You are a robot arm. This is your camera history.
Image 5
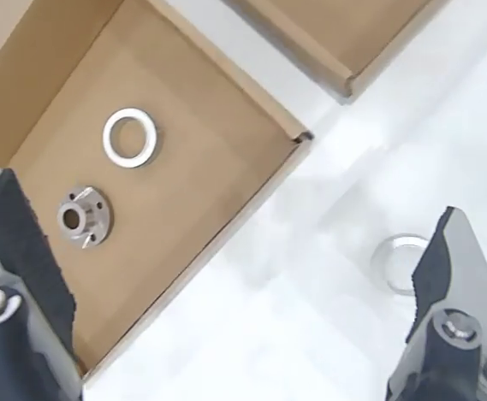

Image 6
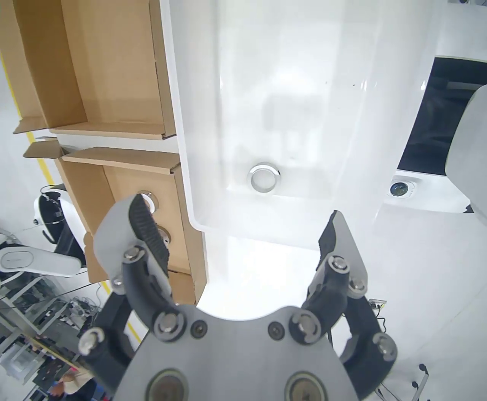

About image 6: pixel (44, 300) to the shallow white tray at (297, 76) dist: 492.3 cm.
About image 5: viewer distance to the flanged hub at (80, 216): 34.9 cm.
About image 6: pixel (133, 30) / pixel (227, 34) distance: 12.9 cm.
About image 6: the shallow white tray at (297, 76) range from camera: 20.5 cm.
